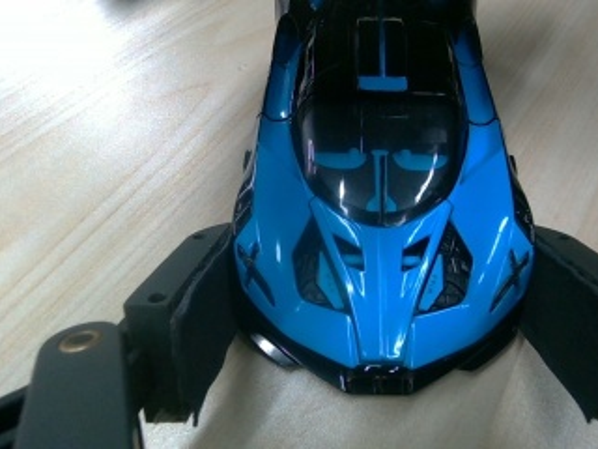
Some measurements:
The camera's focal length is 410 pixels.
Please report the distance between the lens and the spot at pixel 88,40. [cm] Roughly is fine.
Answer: roughly 17 cm
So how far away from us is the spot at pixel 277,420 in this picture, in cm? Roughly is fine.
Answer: roughly 9 cm
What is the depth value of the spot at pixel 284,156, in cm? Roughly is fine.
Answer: roughly 9 cm
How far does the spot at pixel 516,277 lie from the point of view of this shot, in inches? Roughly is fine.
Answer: roughly 3 in
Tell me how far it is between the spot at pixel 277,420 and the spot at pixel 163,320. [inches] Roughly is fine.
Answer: roughly 2 in
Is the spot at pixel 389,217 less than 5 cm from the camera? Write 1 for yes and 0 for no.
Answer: 0
